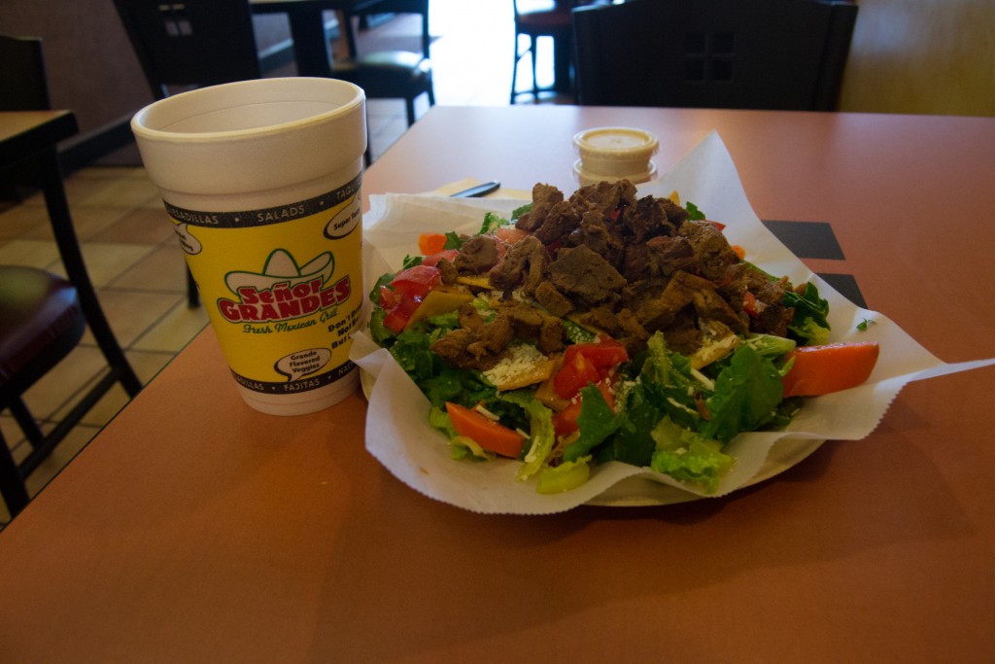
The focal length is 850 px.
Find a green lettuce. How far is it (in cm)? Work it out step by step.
Position in the image: (689, 456)
Opposite edges: (651, 434), (723, 473)
Size in pixels = √((723 - 651)² + (473 - 434)²) = 82 px
True size ≈ 3.5 cm
Depth = focal length · true size / size in pixels = 850 · 3.5 / 82 = 36.3 cm
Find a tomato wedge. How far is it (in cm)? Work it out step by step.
Position in the image: (485, 431)
Opposite edges: (446, 409), (521, 451)
Size in pixels = √((521 - 446)² + (451 - 409)²) = 86 px
True size ≈ 3.8 cm
Depth = focal length · true size / size in pixels = 850 · 3.8 / 86 = 37.6 cm
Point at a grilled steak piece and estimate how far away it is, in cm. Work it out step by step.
Position in the image: (665, 298)
Opposite edges: (634, 313), (706, 280)
Size in pixels = √((706 - 634)² + (313 - 280)²) = 79 px
True size ≈ 3.7 cm
Depth = focal length · true size / size in pixels = 850 · 3.7 / 79 = 39.8 cm
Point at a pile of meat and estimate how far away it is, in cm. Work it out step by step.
Position in the image: (609, 279)
Opposite edges: (445, 282), (785, 282)
Size in pixels = 785 - 445 = 340 px
True size ≈ 16.5 cm
Depth = focal length · true size / size in pixels = 850 · 16.5 / 340 = 41.2 cm
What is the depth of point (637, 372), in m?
0.40
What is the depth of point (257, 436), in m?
0.42
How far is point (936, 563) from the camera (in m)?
0.34
